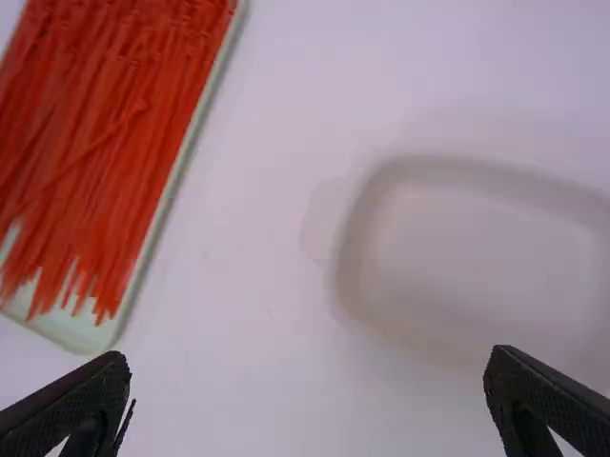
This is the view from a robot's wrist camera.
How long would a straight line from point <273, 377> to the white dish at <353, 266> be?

~107 mm

